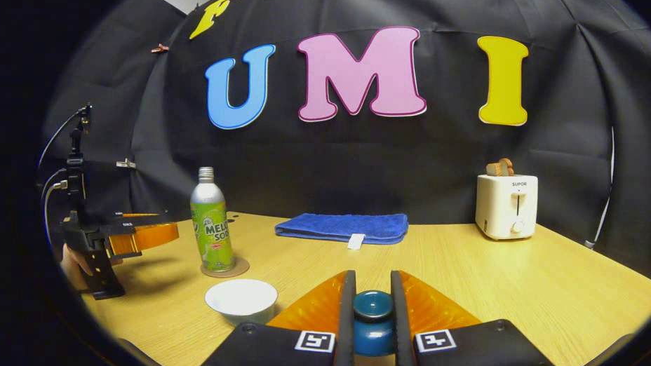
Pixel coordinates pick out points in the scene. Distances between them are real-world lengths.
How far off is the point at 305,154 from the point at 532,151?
0.714m

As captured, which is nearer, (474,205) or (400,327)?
(400,327)

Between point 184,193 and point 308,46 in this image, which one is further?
point 184,193

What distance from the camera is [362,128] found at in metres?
0.641

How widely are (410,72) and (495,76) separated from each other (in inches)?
9.82

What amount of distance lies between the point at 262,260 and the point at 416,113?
0.576 meters

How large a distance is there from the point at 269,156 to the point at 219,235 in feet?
1.539

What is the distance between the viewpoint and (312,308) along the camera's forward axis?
0.324 ft

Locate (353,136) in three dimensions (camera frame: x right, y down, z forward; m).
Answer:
(0.082, -0.159, 0.658)

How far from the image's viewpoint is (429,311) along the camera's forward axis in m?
0.081

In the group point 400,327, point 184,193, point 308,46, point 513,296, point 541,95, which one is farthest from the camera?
point 184,193

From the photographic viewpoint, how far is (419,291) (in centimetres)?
10.3

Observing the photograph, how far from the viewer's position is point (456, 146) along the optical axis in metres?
0.549

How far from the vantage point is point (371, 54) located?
21.95 inches

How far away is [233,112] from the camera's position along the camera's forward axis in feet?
2.524

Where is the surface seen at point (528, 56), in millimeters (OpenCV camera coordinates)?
(554, -425, 343)

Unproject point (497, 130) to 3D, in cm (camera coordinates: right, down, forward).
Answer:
(47.1, -16.8, 48.0)

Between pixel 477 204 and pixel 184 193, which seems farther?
pixel 184 193

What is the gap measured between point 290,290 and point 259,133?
62.2 centimetres

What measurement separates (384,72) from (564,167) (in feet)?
2.075

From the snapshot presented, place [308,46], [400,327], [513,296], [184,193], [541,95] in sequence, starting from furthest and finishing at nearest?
1. [184,193]
2. [308,46]
3. [541,95]
4. [513,296]
5. [400,327]

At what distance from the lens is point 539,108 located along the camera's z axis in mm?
383

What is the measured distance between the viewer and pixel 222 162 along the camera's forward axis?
0.860m
